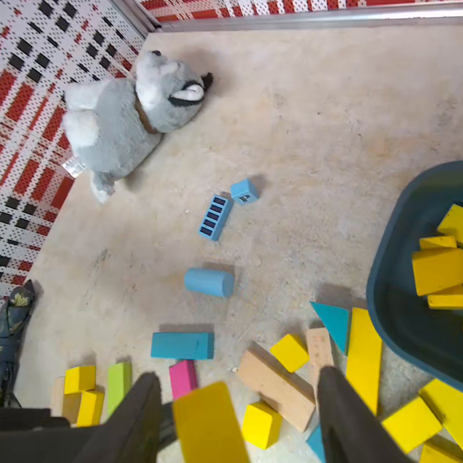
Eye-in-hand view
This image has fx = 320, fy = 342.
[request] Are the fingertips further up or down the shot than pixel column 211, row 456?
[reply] Up
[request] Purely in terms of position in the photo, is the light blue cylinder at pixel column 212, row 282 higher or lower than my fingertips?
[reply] Higher
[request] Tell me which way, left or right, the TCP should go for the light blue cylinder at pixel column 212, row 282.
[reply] Left
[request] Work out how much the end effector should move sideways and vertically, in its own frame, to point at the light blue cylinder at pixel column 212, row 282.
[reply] 31 mm left / 156 mm down
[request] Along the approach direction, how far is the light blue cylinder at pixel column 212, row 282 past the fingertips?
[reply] 255 mm
